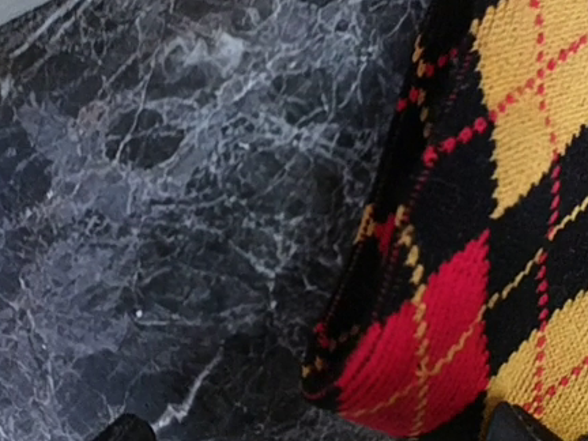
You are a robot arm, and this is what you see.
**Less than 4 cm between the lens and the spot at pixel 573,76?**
No.

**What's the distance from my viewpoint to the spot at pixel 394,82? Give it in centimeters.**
10.3 cm.

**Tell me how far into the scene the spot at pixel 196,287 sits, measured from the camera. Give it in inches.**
4.2 in.

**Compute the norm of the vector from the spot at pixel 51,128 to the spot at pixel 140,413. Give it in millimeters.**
77 mm.

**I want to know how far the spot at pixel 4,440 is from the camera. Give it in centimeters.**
11.4 cm.

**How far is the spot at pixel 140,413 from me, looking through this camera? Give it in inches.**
4.3 in.

